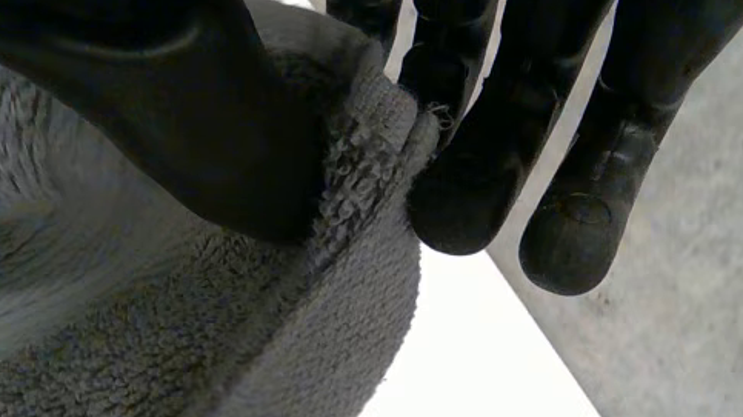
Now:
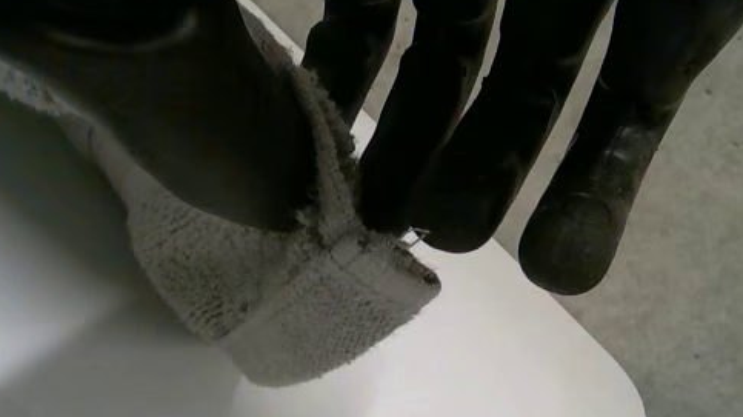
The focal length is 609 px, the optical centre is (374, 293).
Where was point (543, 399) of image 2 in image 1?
out of view
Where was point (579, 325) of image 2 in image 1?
out of view
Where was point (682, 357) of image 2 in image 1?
out of view
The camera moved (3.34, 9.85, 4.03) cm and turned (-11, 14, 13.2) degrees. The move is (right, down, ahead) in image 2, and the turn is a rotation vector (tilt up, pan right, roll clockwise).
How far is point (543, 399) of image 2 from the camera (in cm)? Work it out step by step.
Same point in image 1: out of view, so can't triangulate
Depth by eye ≈ 44.7 cm
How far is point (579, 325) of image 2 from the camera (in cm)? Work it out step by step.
Same point in image 1: out of view, so can't triangulate
Depth by eye ≈ 67.7 cm
